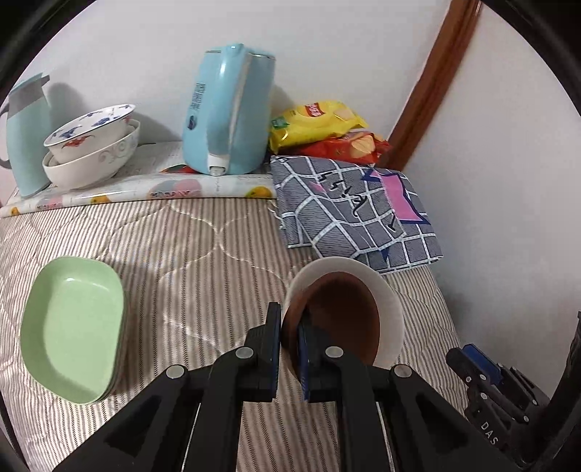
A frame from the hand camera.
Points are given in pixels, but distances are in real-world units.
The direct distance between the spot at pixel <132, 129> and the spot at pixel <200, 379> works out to forty centimetres.
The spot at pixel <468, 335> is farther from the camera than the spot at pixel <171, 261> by eleven centimetres.
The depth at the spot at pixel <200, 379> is seven centimetres.
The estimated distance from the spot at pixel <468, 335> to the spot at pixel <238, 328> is forty-eight centimetres.
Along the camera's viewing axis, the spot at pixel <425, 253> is thirty-one centimetres out.
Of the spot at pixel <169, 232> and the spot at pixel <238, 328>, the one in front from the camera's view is the spot at pixel <238, 328>.
